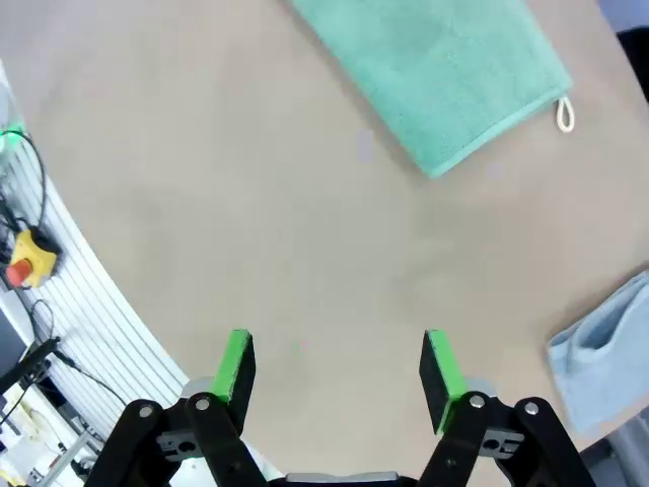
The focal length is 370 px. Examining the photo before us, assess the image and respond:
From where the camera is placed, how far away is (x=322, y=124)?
298mm

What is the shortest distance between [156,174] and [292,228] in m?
0.147

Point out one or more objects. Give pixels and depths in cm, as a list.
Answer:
- green towel [437,72]: 27.1 cm

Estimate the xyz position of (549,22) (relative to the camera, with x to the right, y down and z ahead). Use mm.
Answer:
(202, -206, 241)

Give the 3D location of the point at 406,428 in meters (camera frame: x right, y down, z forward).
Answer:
(0.093, 0.205, 0.384)

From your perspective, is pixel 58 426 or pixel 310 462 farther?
pixel 58 426

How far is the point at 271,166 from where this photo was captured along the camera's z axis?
31.4cm

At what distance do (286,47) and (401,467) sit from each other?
48.5 centimetres

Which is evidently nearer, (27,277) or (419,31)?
(419,31)

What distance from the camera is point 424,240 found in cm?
31.7

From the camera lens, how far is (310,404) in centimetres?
38.8

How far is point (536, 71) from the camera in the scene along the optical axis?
256mm

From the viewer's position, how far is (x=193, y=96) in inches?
11.90

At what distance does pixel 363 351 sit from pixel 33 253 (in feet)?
1.812

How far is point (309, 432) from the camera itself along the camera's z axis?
40.2 centimetres

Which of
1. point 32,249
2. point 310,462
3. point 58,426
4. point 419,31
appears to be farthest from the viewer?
point 58,426

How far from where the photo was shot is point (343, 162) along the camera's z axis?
1.002 feet

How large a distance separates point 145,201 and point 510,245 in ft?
1.167
